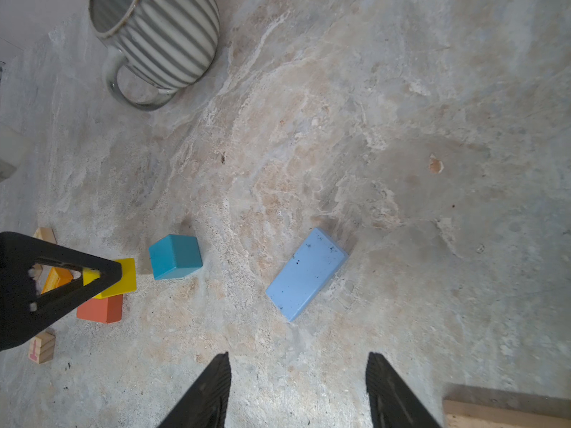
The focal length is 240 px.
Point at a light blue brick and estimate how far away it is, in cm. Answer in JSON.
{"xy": [319, 257], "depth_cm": 16.6}
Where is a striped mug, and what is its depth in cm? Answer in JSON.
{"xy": [160, 36], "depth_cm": 19.0}
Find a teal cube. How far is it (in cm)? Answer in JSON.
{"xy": [174, 251], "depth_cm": 20.6}
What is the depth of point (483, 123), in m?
0.146
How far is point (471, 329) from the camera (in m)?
0.140
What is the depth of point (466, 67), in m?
0.152
